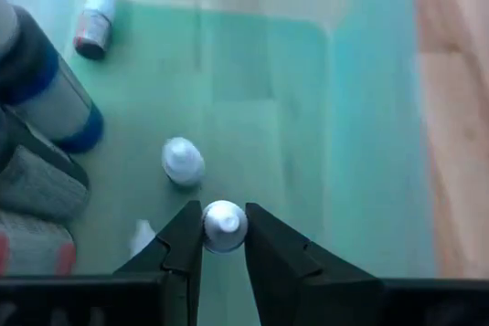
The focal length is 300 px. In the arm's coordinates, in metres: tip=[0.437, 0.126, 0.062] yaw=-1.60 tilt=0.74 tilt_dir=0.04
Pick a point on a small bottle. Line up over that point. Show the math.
Small bottle: pixel (97, 16)
Going straight down, the gripper lands at: (229, 219)
Gap right in the picture ≈ -0.079 m
Gap up in the picture ≈ 0.138 m
Picture right, in the arm's axes = (cos(yaw), sin(yaw)) = (cos(-1.60), sin(-1.60)) = (-0.029, -1.000)
Picture up, in the arm's axes = (-sin(yaw), cos(yaw)) = (1.000, -0.029)
Move = gap right * picture right + gap up * picture up = -0.079 * (-0.029, -1.000) + 0.138 * (1.000, -0.029) = (0.140, 0.075) m
Target = tip + move = (0.437, 0.126) + (0.140, 0.075) = (0.577, 0.201) m
Distance to move = sqrt(0.140^2 + 0.075^2) = 0.159 m
Lined up before the move (within 0.02 m)? 0.159 >= 0.02, so no
